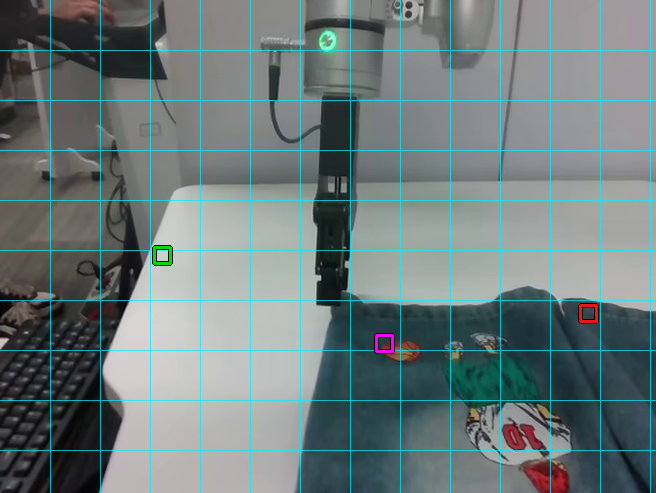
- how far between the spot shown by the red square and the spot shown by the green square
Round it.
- I get 15in.
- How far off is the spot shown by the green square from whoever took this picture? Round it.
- It's roughly 26in from the lens.
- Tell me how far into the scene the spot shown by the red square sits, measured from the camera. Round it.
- 21in, roughly.
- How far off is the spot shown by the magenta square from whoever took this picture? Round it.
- 20in or so.
